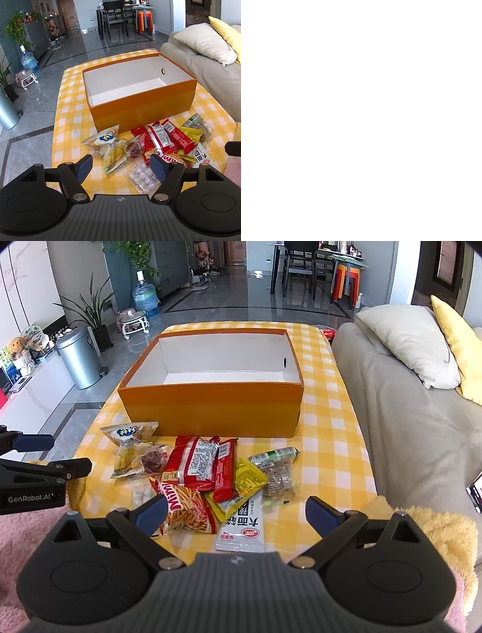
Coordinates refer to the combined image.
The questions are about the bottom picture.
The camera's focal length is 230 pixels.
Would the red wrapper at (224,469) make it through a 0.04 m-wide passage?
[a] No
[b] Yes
b
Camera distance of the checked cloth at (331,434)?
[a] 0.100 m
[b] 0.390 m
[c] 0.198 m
b
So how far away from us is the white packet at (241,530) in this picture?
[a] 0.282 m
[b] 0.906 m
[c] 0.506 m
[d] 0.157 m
a
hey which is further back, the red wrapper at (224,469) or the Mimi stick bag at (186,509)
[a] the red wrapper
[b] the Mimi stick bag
a
